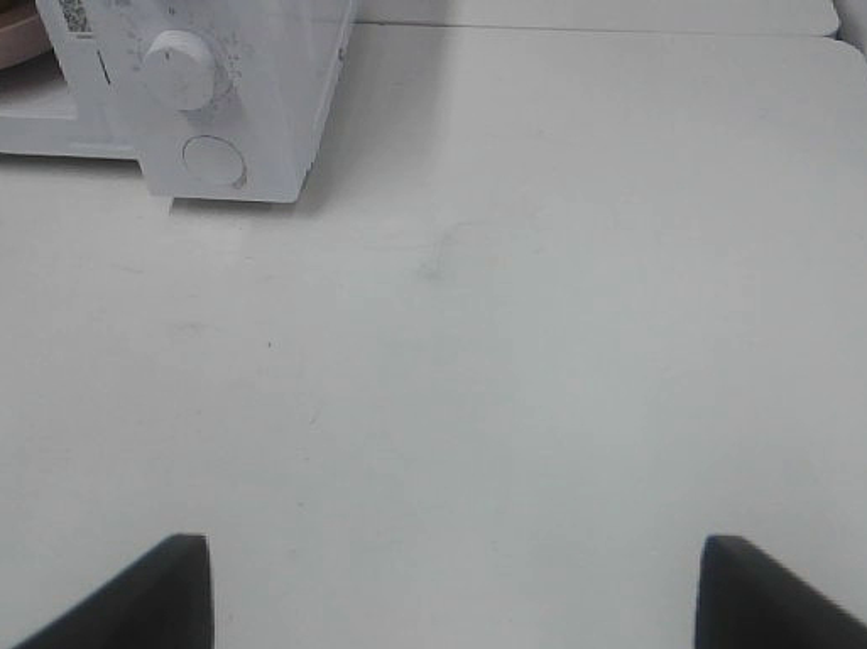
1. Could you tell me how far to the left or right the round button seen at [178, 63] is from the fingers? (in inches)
5.3 inches to the left
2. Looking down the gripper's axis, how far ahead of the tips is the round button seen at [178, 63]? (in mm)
358 millimetres
